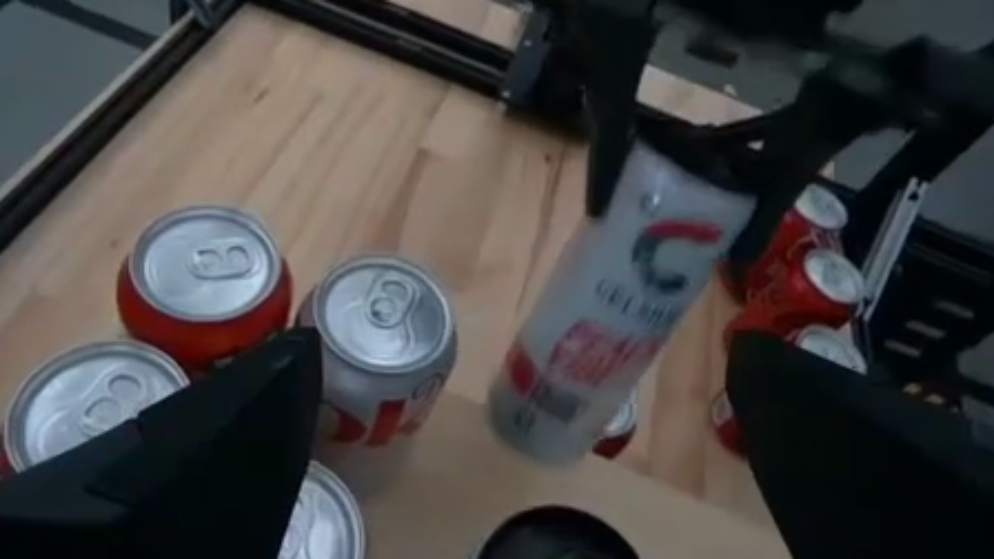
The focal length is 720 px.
(1) How wide do my fingers need to spread to hold the silver can?
Solution: 0.054 meters
(2) Let me know the depth of the silver can.
Solution: 0.279 meters
